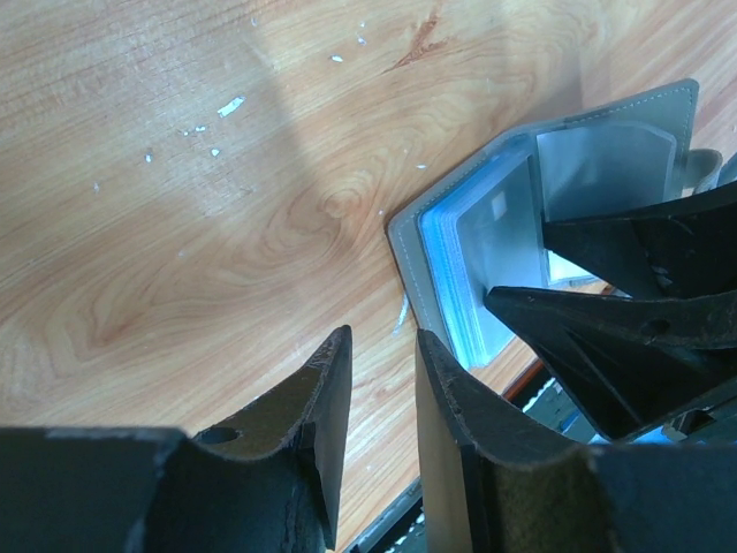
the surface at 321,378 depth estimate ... 10 centimetres.
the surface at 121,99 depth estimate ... 12 centimetres.
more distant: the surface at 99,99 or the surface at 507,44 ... The surface at 507,44.
